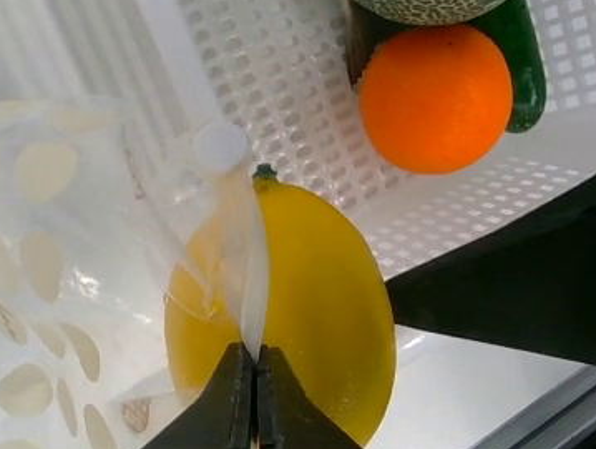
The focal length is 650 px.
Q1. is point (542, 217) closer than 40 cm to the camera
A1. Yep

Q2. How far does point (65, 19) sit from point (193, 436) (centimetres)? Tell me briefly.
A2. Roughly 27.0 cm in a straight line.

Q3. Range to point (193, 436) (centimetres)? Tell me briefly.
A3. Roughly 8.7 cm from the viewpoint.

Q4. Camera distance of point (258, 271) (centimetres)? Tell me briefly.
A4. Roughly 15.1 cm.

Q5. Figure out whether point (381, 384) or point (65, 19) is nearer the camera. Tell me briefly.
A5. Point (381, 384), it seems.

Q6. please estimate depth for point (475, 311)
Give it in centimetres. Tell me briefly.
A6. Approximately 18.4 cm.

